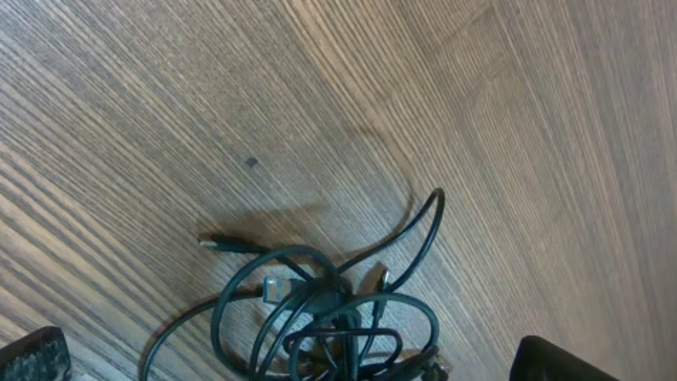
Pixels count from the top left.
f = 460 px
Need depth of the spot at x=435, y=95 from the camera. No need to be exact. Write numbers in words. twenty-five centimetres
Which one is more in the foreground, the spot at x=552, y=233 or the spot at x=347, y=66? the spot at x=347, y=66
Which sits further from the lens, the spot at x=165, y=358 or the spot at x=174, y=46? the spot at x=165, y=358
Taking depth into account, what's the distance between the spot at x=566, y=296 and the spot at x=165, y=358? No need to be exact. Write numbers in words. thirty-two centimetres
